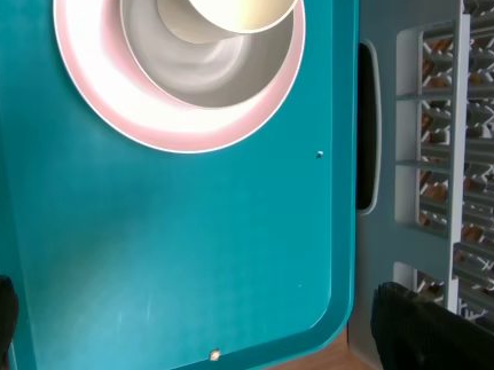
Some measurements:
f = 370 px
Input: How much approach distance remains between the fingertips and the tray located at (173, 254)?
a) 11 inches b) 4 inches c) 7 inches d) 18 inches
Output: c
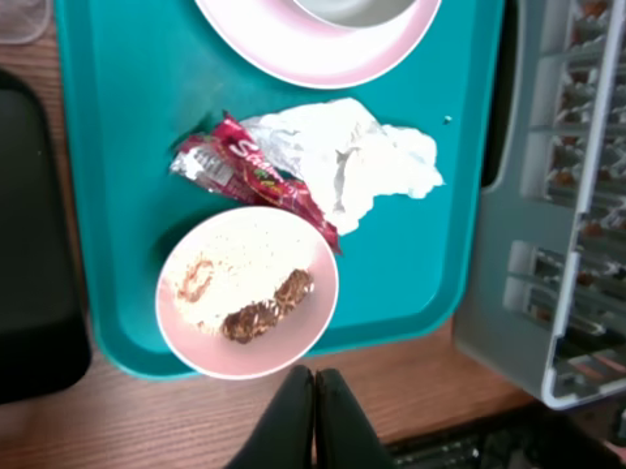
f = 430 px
Input: How much approach distance remains between the fingertips and the tray located at (155, 73)?
a) 41 inches b) 14 inches c) 24 inches d) 8 inches
Output: d
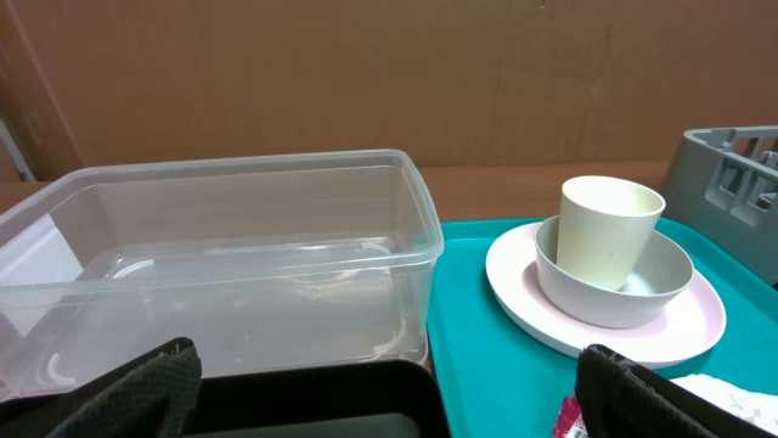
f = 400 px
Input: How much approach distance remains between the fingertips and the cup?
a) 36 inches b) 4 inches c) 8 inches d) 17 inches
Output: c
